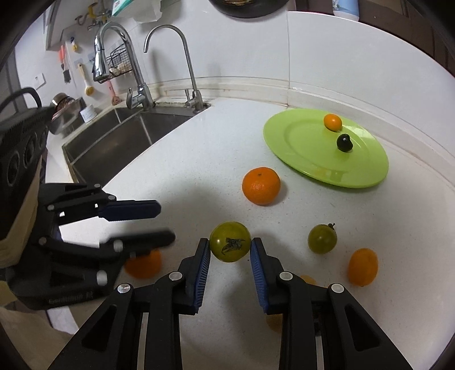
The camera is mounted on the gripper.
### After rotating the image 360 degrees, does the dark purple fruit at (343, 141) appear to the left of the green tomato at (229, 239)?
No.

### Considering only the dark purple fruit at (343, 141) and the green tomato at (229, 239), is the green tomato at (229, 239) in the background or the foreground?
The foreground.

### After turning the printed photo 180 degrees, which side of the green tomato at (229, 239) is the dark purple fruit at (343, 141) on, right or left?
Left.

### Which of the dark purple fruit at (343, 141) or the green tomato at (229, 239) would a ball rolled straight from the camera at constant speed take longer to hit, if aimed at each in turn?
The dark purple fruit.

